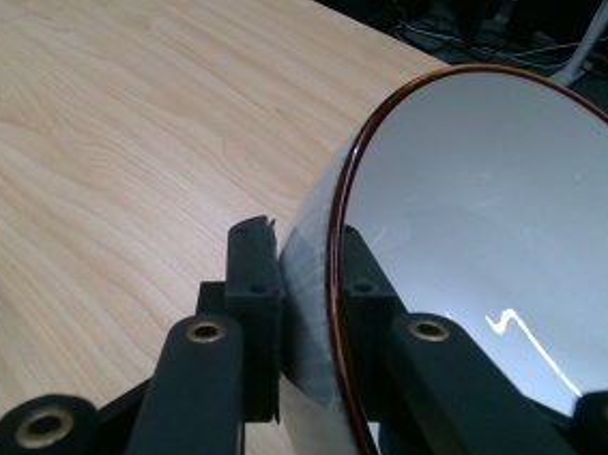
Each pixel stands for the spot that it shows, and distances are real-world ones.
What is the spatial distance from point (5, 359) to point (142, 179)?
0.460 ft

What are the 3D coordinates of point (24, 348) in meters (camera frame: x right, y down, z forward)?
(-0.141, 0.061, 0.221)

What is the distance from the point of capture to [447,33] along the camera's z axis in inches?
74.92

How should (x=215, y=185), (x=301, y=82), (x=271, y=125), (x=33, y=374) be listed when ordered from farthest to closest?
(x=301, y=82) → (x=271, y=125) → (x=215, y=185) → (x=33, y=374)

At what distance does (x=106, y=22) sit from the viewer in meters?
0.438

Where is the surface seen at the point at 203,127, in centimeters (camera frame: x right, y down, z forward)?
(-7.8, -7.7, 35.3)

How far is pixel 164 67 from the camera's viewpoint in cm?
40.0

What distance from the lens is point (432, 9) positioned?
77.64 inches

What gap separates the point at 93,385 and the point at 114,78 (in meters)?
0.268

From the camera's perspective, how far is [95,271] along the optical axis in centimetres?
25.6

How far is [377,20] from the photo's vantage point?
179.5cm

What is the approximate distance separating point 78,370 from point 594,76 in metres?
2.074

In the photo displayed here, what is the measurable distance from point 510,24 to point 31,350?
209.5 centimetres

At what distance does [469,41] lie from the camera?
1767 mm

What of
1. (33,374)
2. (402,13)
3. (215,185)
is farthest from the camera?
(402,13)

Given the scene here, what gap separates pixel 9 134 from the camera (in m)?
0.319

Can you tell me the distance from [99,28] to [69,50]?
4.6cm

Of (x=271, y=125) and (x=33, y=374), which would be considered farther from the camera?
(x=271, y=125)

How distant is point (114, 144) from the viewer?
326mm

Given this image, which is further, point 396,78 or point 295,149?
point 396,78

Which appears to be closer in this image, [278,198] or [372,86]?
[278,198]

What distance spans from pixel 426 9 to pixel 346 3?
1.492 ft

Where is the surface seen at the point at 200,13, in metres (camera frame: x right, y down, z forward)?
(-0.107, -0.222, 0.472)
